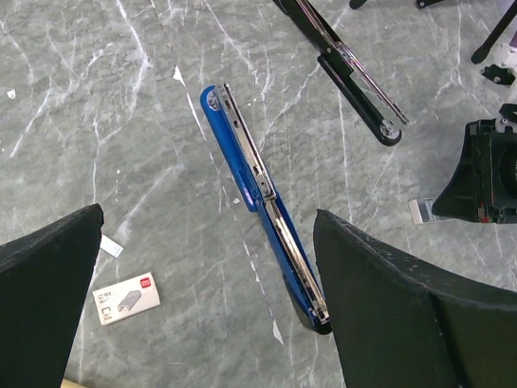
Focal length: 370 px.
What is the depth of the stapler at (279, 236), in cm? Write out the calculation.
Real size ~ 28.5 cm
Opposite edges: (210, 87), (325, 333)
Size in the image = sqrt((325 - 210)**2 + (333 - 87)**2) = 272 px
Distance = focal length * real size / size in the image = 370 * 28.5 / 272 = 38.8 cm
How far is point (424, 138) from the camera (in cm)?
50.2
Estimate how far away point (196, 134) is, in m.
0.42
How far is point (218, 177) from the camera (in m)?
0.41
